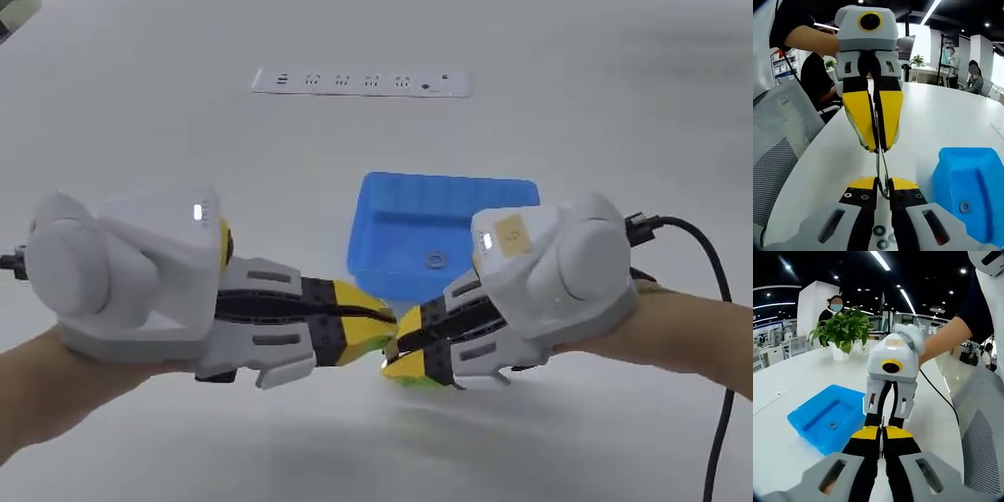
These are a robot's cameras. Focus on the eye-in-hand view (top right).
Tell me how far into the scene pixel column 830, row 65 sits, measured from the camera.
304.8cm

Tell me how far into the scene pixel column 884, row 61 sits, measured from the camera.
11.3cm

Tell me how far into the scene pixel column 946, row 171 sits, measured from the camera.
10.2cm

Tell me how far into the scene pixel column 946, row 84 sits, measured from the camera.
185.6cm

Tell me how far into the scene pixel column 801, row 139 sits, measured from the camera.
23.4cm

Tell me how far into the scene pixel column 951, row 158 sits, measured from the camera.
12.7cm

